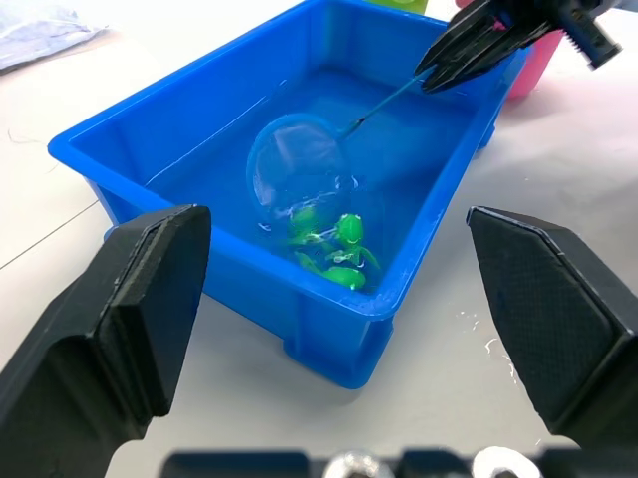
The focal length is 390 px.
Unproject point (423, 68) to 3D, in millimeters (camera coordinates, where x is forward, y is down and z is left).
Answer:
(275, -120, -74)

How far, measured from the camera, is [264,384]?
0.644ft

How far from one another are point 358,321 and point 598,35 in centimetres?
21.0

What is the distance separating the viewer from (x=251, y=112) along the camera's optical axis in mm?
323

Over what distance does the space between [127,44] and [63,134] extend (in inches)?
12.66

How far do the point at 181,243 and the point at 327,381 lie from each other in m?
0.148

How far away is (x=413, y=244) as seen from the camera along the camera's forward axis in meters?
0.170

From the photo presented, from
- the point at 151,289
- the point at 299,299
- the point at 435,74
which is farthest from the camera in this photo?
the point at 435,74

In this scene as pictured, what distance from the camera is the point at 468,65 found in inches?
9.63

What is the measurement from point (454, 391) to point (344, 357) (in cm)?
5.9

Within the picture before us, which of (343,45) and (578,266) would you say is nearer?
(578,266)

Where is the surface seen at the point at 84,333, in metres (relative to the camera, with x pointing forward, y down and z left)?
(0.053, 0.013, 0.032)

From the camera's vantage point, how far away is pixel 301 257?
0.753ft

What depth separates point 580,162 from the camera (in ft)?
1.065

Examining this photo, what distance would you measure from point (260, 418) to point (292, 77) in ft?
0.961

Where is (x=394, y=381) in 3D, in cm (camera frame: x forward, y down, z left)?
(19.7, 7.3, -3.9)

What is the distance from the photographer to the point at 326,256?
9.12 inches

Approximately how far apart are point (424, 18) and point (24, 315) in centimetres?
35.8

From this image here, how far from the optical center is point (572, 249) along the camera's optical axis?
0.221 ft

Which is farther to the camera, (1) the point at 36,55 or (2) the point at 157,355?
(1) the point at 36,55

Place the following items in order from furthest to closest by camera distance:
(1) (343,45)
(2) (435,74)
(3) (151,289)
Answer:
1. (1) (343,45)
2. (2) (435,74)
3. (3) (151,289)

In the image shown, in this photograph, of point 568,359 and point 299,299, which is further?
point 299,299

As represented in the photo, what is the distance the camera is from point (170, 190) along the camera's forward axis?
26.8 centimetres
